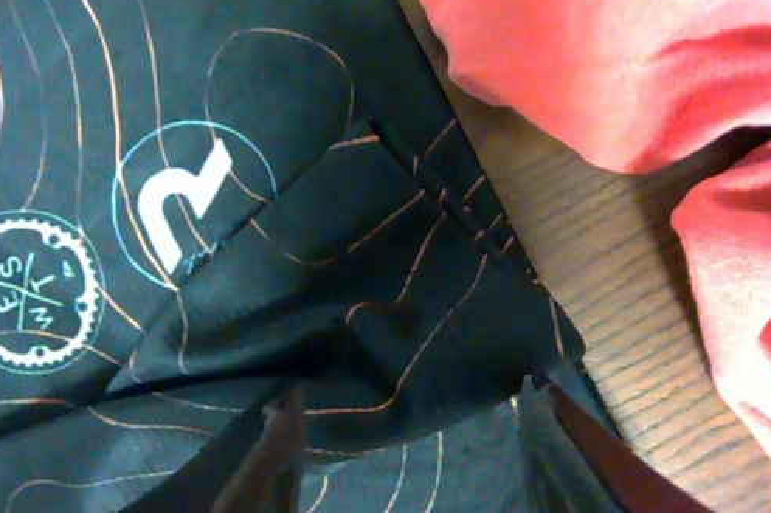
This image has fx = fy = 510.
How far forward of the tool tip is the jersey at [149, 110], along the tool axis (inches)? 2.3 inches more.
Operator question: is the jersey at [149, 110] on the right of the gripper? No
